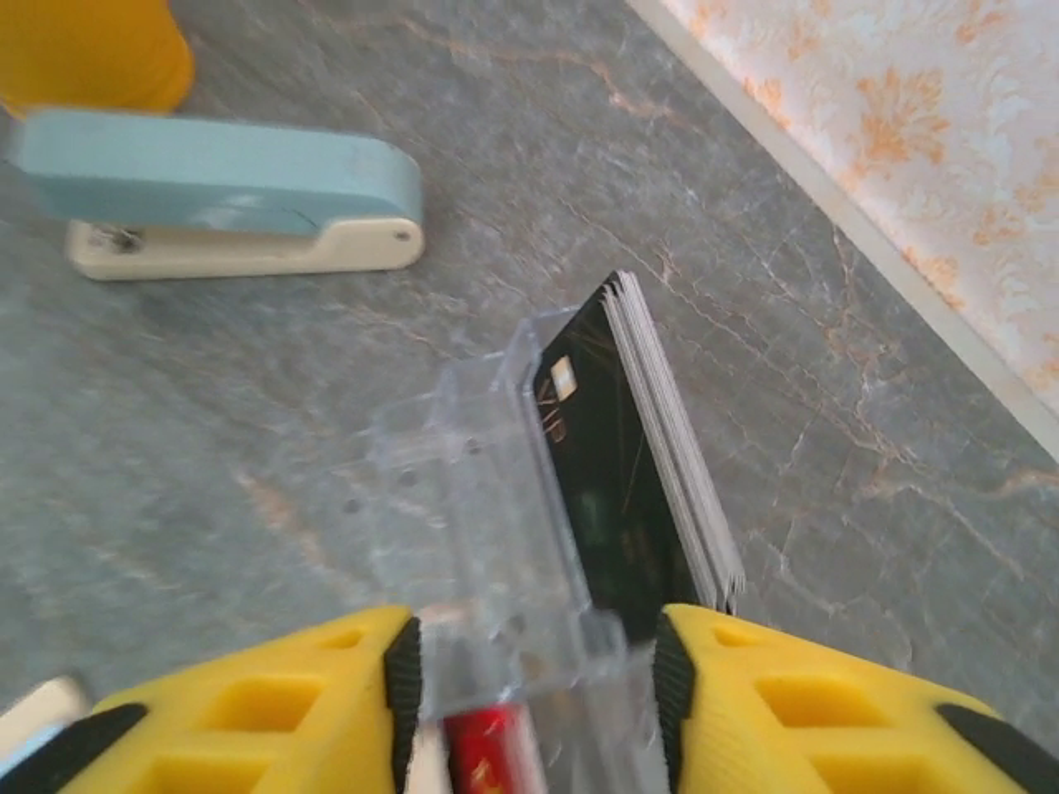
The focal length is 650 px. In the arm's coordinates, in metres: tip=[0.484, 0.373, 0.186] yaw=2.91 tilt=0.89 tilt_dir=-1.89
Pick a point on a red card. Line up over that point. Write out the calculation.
Red card: pixel (488, 753)
Where the gripper would land: (491, 668)
Gap right in the picture ≈ -0.003 m
Gap up in the picture ≈ -0.022 m
Picture right, in the arm's axes = (cos(yaw), sin(yaw)) = (cos(2.91), sin(2.91)) = (-0.973, 0.230)
Picture up, in the arm's axes = (-sin(yaw), cos(yaw)) = (-0.230, -0.973)
Move = gap right * picture right + gap up * picture up = -0.003 * (-0.973, 0.230) + (-0.022) * (-0.230, -0.973) = (0.008, 0.021) m
New position = tip + move = (0.484, 0.373) + (0.008, 0.021) = (0.492, 0.394) m
Distance to move = sqrt(0.008^2 + 0.021^2) = 0.022 m
Lined up before moving (within 0.02 m)? 0.022 >= 0.02, so no
